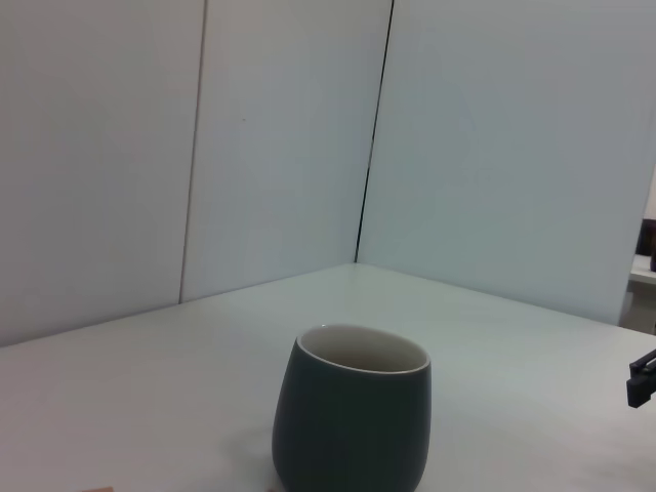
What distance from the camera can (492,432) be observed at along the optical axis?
47.5 centimetres

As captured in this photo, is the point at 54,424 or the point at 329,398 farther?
the point at 54,424

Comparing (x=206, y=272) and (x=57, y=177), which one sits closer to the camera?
(x=57, y=177)

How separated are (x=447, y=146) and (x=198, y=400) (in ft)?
1.963

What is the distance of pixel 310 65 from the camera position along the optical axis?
785 millimetres

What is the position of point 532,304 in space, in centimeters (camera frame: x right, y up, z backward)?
(30.1, -8.0, -89.5)

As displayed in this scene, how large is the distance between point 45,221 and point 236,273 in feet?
0.888

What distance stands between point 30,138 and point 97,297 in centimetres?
16.5

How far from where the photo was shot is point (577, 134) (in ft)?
2.761

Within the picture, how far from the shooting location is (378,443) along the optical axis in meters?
0.340

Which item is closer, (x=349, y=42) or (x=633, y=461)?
(x=633, y=461)

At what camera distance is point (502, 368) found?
2.018 feet

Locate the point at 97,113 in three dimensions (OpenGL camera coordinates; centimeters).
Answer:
(-19.2, 11.7, -54.2)

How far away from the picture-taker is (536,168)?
87.2cm

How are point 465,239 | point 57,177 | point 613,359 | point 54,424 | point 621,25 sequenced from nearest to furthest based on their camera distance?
point 54,424, point 57,177, point 613,359, point 621,25, point 465,239

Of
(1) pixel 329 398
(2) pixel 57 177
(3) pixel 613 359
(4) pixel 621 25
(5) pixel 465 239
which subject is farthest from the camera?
(5) pixel 465 239

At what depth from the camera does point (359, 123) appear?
0.924m

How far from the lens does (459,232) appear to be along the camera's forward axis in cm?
93.6

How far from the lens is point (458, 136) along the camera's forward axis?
3.012 feet

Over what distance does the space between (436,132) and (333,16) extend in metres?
0.236

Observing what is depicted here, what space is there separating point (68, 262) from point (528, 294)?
2.055 feet

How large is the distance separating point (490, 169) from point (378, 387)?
636 mm

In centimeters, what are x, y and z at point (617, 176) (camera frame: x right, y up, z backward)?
(38.8, 9.4, -82.7)
